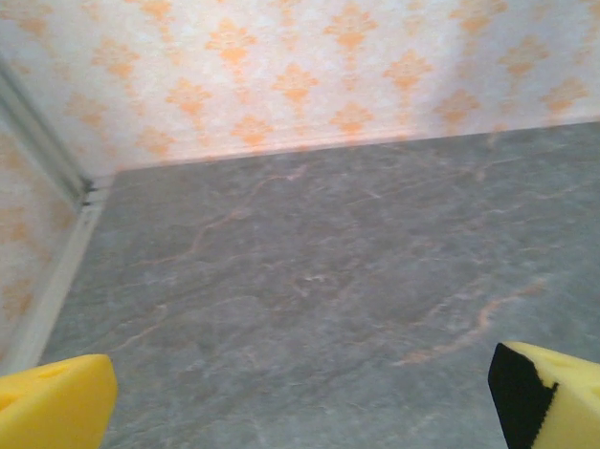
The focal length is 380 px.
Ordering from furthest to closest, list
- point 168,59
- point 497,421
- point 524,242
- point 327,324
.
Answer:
point 168,59
point 524,242
point 327,324
point 497,421

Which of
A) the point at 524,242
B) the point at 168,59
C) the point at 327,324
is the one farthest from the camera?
the point at 168,59

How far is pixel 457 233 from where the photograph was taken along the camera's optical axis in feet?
1.40

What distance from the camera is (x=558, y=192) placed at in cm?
44.8

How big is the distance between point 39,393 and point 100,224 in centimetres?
48.4

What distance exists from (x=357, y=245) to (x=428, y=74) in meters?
0.24

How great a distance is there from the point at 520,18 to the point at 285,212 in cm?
35.4

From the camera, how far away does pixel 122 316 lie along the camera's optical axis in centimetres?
40.5

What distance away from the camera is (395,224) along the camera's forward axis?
1.458 feet

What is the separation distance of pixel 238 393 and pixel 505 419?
0.30 meters

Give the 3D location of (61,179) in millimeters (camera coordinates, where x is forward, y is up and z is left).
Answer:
(556, 68, 357)

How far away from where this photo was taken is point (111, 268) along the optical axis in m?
0.45

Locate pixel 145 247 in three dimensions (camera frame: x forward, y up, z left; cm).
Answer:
(46.5, -2.9, 19.2)

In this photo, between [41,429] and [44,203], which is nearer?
[41,429]

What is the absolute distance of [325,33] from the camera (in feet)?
1.44

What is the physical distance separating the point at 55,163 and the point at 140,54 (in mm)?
218

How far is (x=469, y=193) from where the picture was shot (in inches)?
18.22

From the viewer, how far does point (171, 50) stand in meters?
0.45

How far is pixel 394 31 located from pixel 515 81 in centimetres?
18.2

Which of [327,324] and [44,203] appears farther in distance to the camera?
[44,203]

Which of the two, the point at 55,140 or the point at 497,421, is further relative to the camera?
the point at 55,140

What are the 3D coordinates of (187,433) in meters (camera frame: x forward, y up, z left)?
(0.324, -0.182, 0.098)

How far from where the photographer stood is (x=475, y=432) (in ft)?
0.99
